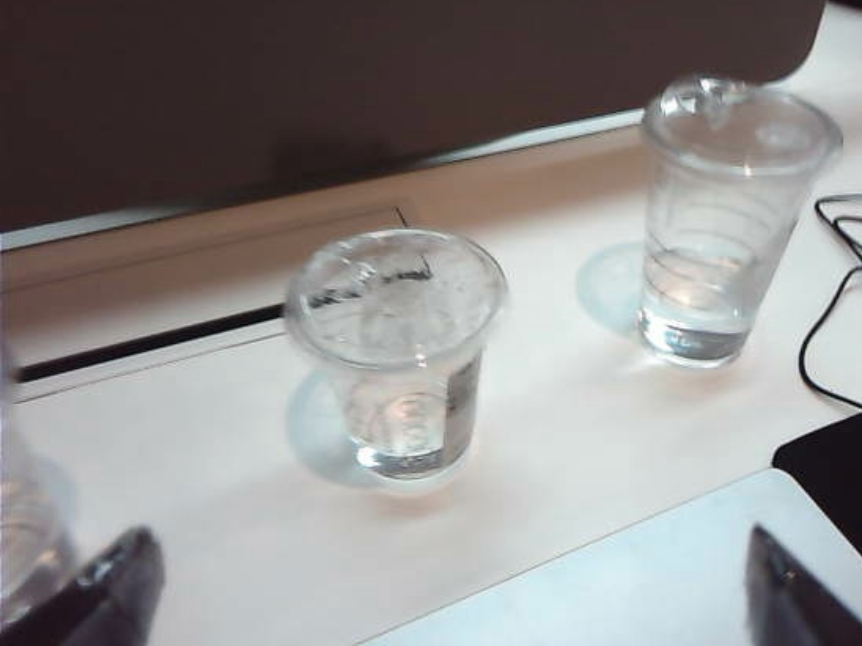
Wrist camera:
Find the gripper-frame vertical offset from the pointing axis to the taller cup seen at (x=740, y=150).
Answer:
Down: 3.4 cm.
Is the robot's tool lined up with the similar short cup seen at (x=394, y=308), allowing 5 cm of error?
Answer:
Nope.
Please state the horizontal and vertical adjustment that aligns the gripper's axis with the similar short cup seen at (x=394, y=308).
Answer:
Left: 4.4 cm; down: 8.0 cm.
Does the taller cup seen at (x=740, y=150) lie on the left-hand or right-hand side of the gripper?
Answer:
Right.
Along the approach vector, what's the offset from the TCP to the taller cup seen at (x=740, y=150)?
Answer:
25.7 cm.
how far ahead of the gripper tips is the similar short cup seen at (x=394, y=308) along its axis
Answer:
19.0 cm.
